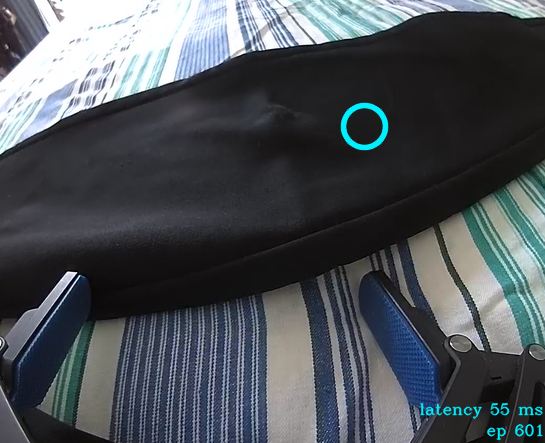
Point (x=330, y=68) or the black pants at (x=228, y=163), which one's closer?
The black pants at (x=228, y=163)
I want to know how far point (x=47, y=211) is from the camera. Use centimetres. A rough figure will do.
About 15 centimeters
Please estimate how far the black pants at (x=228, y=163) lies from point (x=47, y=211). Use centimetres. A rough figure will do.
About 11 centimeters
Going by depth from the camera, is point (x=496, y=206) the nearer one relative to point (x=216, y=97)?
Yes
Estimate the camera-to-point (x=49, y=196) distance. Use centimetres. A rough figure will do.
About 16 centimeters
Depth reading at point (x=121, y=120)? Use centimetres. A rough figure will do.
About 21 centimeters
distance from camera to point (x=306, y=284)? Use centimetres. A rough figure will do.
About 11 centimeters
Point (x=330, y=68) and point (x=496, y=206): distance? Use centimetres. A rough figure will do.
About 14 centimeters
